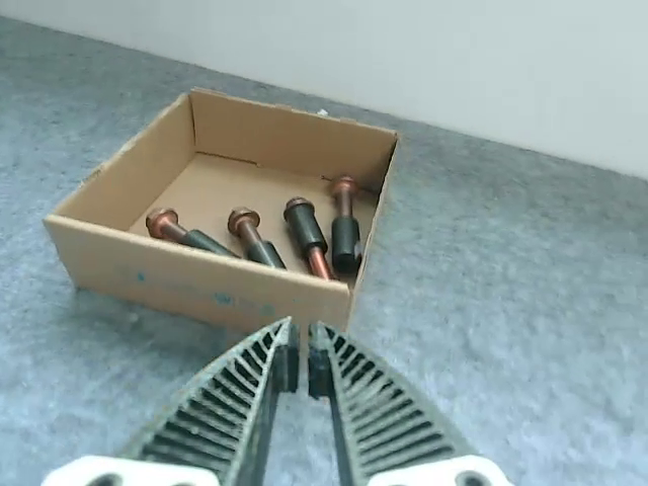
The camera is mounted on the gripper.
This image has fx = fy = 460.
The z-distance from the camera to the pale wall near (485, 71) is 38.2 cm.
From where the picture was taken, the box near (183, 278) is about 22.1 cm away.
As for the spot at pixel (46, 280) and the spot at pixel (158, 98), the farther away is the spot at pixel (158, 98).
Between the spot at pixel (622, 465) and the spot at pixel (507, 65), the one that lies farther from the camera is the spot at pixel (507, 65).
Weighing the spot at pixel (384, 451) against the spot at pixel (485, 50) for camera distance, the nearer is the spot at pixel (384, 451).
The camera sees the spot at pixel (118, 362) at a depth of 22.1 cm.
